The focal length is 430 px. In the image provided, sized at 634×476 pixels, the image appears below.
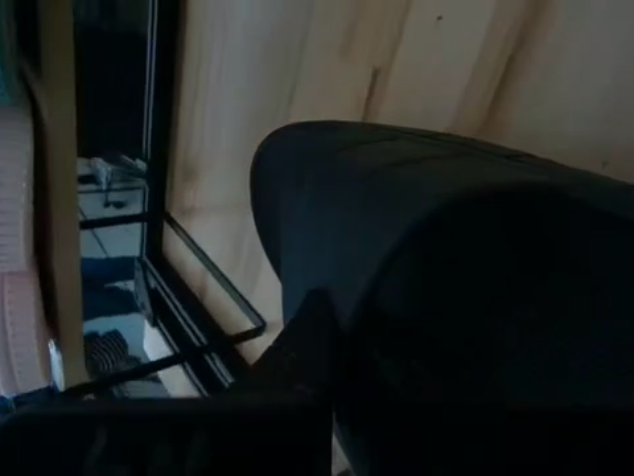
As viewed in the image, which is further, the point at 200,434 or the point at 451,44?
the point at 451,44

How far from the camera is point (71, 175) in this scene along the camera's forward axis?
7.55 inches

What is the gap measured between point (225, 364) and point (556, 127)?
0.31 meters

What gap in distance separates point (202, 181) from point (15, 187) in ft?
0.67

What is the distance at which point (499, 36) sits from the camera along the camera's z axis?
0.17 meters

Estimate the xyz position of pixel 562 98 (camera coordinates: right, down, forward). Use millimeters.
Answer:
(88, -50, 158)

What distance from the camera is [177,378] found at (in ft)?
1.48

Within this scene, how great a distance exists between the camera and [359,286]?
0.09 meters

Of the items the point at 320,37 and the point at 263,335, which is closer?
the point at 320,37

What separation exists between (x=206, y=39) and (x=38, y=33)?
197mm

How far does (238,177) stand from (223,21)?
0.379 feet

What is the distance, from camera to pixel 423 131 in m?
0.19

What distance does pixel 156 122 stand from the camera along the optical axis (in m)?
0.40

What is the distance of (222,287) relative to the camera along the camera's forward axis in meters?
0.38

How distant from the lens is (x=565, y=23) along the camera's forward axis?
153 millimetres

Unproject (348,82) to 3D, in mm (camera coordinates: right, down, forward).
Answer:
(16, -84, 233)

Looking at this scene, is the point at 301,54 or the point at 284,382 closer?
the point at 284,382

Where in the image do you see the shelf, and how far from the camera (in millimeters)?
(64, 198), 193 millimeters
